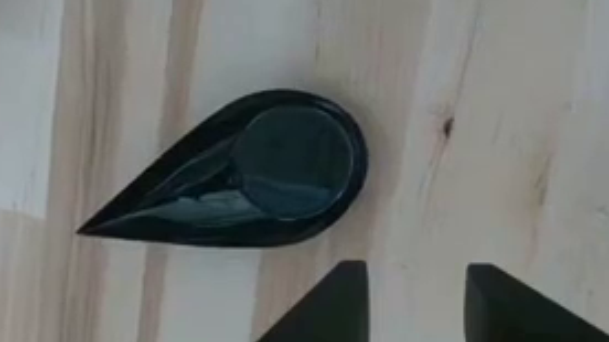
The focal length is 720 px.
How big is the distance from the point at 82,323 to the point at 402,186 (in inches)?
5.45

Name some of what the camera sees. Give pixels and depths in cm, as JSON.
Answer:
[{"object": "teardrop black plate", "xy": [237, 177], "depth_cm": 23.6}]

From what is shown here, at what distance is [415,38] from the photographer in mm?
223

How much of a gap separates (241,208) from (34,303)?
107 millimetres

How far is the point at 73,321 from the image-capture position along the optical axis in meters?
0.28

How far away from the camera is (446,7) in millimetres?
219

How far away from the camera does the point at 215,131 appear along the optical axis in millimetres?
235

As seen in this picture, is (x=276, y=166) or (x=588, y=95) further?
(x=276, y=166)

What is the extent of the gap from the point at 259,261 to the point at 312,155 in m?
0.05

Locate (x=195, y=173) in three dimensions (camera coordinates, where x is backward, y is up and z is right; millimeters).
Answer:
(-237, -1, -35)

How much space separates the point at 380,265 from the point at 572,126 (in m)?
0.08

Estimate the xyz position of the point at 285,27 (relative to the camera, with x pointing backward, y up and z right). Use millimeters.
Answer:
(-237, 48, -6)

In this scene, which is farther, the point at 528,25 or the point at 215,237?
the point at 215,237

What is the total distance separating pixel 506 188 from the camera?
220mm

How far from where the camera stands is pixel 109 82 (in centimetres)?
26.2

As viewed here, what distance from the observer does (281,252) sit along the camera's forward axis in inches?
9.78

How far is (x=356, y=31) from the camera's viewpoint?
22.9 centimetres

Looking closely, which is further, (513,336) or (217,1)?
(217,1)
